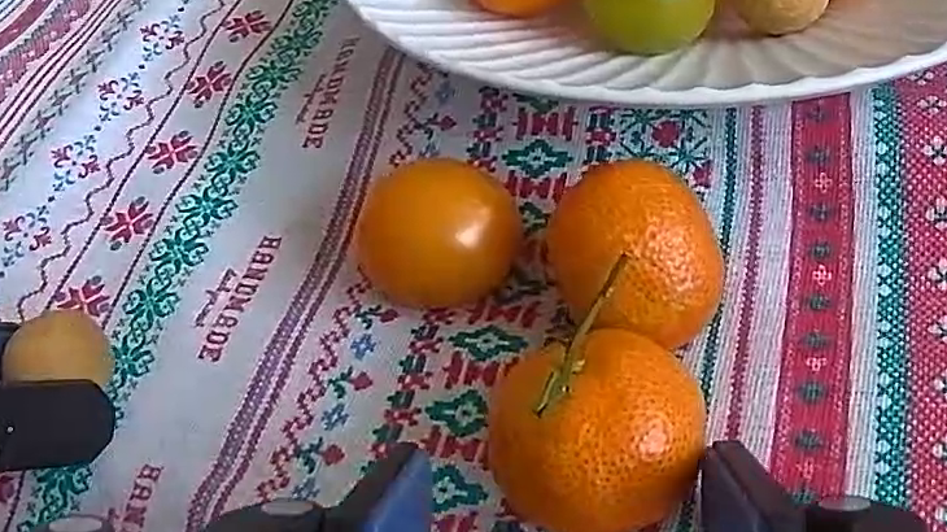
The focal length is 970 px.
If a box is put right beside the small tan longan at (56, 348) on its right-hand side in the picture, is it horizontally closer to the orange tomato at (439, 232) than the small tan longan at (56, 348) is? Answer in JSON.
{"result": "yes"}
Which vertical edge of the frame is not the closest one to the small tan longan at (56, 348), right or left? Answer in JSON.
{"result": "right"}
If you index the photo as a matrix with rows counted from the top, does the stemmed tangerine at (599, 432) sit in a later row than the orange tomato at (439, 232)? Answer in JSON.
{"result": "yes"}
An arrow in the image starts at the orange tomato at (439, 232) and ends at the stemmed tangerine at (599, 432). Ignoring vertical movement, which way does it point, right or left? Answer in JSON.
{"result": "right"}
